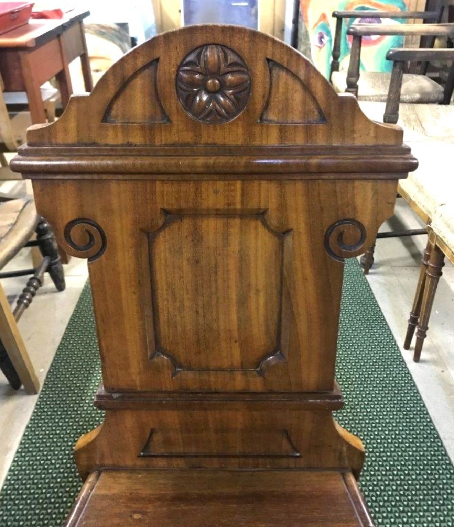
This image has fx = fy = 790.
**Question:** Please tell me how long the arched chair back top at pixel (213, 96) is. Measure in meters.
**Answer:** It's about 0.382 m long.

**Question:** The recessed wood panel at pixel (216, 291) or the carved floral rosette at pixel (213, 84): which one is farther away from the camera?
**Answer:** The farther one is the recessed wood panel.

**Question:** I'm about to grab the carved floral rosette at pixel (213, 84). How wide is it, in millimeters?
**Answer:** My estimate is 81 mm.

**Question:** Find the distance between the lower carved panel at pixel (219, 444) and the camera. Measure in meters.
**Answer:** Roughly 1.047 m.

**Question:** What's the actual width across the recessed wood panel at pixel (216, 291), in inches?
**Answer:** It measures about 6.0 in.

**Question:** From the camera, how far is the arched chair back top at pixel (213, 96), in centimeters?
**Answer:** The arched chair back top at pixel (213, 96) sits about 81.4 cm away.

